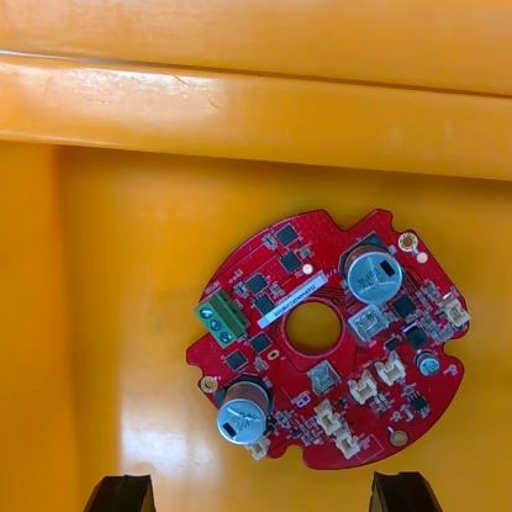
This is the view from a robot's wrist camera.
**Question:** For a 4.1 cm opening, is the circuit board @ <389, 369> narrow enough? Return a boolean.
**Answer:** false

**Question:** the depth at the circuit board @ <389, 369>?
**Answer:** 16.8 cm

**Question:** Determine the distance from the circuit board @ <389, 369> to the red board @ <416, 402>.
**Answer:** 1.9 cm

